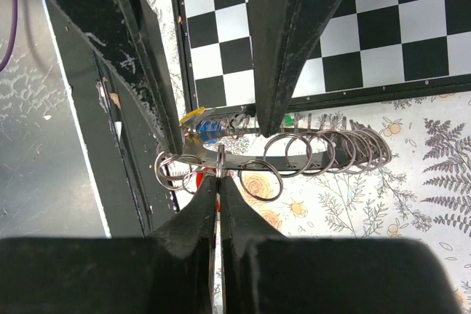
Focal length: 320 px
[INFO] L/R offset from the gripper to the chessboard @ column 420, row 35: Right: 0.18 metres.
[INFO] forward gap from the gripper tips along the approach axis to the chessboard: 0.17 metres.
